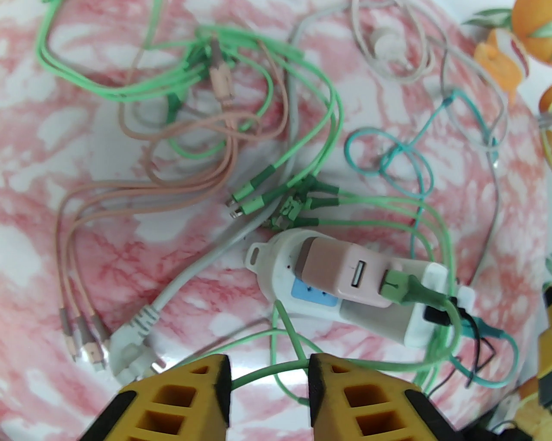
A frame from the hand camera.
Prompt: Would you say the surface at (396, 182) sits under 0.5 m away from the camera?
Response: Yes.

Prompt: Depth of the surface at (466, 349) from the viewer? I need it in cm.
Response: 27.8 cm.

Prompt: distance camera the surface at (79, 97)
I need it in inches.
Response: 5.9 in.

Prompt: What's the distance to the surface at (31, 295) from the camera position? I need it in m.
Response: 0.135 m.

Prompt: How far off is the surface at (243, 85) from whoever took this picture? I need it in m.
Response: 0.190 m.

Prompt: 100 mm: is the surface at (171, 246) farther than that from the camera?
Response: Yes.

